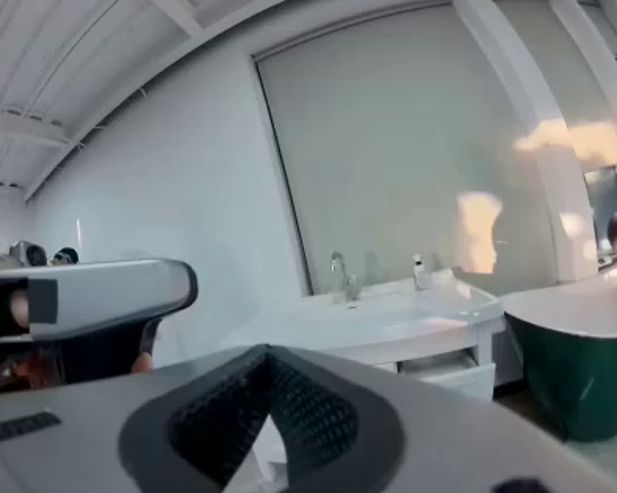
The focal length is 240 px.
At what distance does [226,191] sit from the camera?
1.315m

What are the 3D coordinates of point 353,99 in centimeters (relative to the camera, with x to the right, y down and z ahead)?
(28.3, -87.5, 127.4)

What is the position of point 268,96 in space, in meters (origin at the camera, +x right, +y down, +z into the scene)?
(-0.247, -0.996, 1.384)

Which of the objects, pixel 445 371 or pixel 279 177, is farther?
pixel 279 177

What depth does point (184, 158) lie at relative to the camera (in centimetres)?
137.9

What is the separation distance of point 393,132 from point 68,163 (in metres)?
3.184

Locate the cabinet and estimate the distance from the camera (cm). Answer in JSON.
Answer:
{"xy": [389, 334], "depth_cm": 68.3}

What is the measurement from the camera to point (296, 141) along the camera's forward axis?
4.454 ft

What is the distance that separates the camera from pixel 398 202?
1.250 meters

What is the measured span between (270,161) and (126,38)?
142.6 cm

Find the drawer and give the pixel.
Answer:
(458, 374)

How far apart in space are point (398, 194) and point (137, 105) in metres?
2.114

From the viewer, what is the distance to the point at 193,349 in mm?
1418

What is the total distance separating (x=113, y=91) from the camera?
4.341ft

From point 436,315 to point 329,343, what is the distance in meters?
0.335

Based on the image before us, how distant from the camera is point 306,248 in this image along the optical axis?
4.483 ft

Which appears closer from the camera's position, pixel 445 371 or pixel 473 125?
pixel 445 371

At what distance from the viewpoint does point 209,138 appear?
133.1 centimetres

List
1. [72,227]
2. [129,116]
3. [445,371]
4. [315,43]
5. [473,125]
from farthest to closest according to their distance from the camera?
[72,227]
[129,116]
[315,43]
[473,125]
[445,371]
